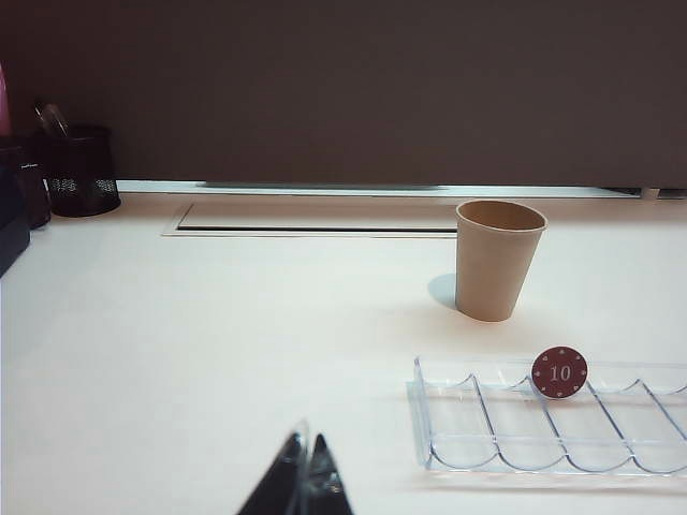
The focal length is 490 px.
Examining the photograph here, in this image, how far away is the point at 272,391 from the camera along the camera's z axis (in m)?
0.34

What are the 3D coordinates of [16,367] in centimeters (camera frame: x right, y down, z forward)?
(-24.6, 8.0, 35.8)

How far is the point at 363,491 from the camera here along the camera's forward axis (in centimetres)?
27.1

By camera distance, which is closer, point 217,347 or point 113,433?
point 113,433

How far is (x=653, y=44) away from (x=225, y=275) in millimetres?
625

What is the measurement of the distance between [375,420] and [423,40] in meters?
0.50

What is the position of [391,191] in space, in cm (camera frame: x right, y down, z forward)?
(6.0, -10.5, 75.5)

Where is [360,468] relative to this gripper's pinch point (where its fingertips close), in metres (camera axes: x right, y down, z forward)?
(0.014, 0.084, 0.190)

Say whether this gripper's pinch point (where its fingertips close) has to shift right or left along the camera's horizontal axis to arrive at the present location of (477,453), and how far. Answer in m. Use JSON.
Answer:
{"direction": "right", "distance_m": 0.085}

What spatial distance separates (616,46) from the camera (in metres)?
0.65

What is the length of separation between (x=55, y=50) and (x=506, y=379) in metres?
0.64

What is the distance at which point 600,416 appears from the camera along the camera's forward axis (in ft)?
1.08

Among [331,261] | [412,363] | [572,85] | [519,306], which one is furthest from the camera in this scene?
[572,85]

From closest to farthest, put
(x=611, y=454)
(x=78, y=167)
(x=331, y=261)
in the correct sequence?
(x=611, y=454)
(x=331, y=261)
(x=78, y=167)

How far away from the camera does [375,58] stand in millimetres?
633

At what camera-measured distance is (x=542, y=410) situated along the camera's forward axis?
33.2 centimetres

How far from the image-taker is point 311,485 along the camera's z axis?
0.287ft

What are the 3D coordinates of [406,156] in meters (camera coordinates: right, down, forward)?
(0.077, -0.147, 0.697)

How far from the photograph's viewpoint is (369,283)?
0.49 meters

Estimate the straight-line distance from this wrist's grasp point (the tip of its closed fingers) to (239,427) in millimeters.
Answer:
236

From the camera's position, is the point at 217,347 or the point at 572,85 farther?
the point at 572,85

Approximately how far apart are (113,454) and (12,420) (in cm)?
8.0

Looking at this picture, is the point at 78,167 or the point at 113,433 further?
the point at 78,167

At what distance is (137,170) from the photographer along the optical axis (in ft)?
2.24

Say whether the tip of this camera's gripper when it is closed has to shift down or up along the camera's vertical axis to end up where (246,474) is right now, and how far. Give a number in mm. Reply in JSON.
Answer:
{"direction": "down", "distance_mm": 85}

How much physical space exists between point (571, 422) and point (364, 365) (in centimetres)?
14.6

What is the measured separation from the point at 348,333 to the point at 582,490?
20.1cm
